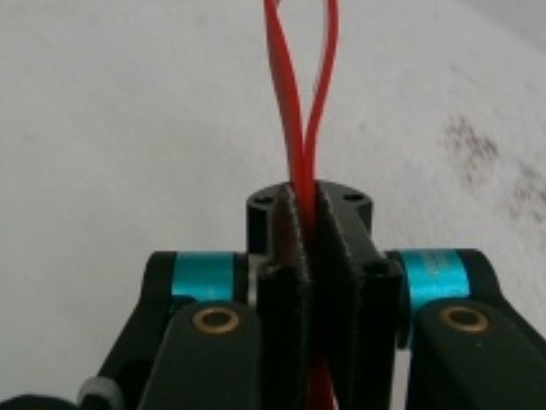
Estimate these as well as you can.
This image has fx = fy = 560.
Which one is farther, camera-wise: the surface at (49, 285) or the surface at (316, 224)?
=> The surface at (49, 285).
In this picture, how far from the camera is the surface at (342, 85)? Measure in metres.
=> 0.204m.
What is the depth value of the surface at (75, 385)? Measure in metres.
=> 0.153m.
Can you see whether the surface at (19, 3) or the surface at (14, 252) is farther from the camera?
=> The surface at (19, 3).
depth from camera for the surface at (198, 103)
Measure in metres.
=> 0.201m.
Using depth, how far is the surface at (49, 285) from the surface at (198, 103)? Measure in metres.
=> 0.081m.
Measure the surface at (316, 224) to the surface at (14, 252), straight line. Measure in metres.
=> 0.112m.
